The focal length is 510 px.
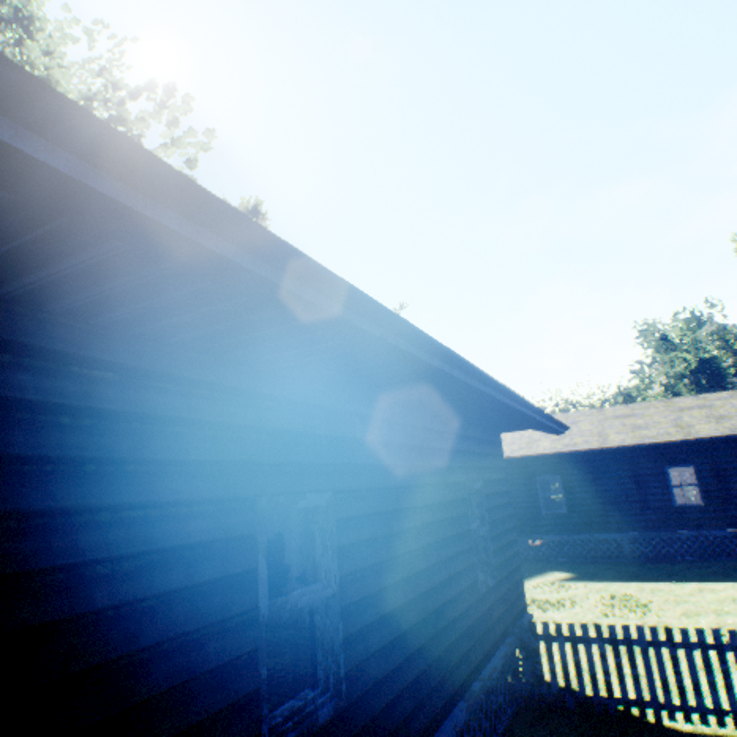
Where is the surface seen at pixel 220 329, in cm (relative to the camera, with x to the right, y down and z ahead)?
(-85, -23, 285)

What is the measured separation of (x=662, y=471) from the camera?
820 inches

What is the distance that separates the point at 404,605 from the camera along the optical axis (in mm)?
5294

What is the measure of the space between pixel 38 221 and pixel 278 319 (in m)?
1.31

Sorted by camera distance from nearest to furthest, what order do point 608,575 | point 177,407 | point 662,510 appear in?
point 177,407
point 608,575
point 662,510

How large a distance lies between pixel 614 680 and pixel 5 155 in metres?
11.3

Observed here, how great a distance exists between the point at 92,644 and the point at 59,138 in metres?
2.21

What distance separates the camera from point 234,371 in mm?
3534

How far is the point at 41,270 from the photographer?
198 centimetres

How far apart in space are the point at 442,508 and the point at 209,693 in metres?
4.36

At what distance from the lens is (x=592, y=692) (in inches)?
313

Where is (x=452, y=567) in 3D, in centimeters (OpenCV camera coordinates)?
(108, 258, 674)

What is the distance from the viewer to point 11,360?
2205 mm

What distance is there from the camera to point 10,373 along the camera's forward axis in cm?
219

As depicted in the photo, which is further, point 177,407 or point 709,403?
point 709,403

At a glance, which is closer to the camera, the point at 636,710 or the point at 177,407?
the point at 177,407

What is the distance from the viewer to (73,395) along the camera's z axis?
8.00 feet

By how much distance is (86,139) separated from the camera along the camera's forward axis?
1234 mm

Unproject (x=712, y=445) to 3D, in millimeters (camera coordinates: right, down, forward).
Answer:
(13403, 2975, 20217)

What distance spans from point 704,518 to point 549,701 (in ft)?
49.6

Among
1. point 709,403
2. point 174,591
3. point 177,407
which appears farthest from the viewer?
point 709,403

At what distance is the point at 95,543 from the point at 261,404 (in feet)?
5.00

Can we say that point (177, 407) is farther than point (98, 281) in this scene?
Yes
